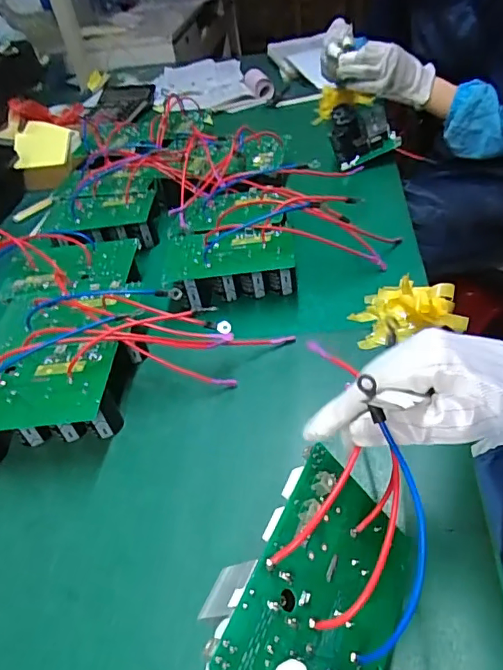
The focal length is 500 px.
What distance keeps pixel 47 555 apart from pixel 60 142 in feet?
2.652

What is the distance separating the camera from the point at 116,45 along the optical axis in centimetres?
154.3

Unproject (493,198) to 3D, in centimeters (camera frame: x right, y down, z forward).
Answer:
(43.2, -23.7, 89.0)

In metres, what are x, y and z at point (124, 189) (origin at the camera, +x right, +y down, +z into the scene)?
(-0.186, -0.211, 0.802)

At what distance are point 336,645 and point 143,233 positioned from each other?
0.621m

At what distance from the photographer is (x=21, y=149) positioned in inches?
37.78

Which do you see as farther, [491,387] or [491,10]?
[491,10]

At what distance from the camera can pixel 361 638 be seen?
27.3 centimetres

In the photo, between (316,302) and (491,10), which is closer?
(316,302)

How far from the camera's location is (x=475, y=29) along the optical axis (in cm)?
87.4

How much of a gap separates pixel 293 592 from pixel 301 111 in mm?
1123

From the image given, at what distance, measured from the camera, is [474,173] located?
93.1 cm

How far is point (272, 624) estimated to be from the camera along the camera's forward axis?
24.3 cm

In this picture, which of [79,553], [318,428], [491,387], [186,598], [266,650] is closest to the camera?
[266,650]

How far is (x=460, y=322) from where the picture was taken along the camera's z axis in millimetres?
535

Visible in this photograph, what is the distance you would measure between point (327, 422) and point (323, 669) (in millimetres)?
138

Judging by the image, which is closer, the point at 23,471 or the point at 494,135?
the point at 23,471

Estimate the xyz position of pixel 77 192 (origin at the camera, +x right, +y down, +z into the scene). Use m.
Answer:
(-0.255, -0.204, 0.800)

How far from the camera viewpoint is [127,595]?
364 mm

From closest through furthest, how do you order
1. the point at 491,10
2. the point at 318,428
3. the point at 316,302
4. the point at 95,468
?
the point at 318,428
the point at 95,468
the point at 316,302
the point at 491,10

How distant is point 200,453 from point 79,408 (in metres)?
0.114

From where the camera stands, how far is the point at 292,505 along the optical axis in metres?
0.291

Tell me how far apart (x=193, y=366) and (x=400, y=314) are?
235 millimetres
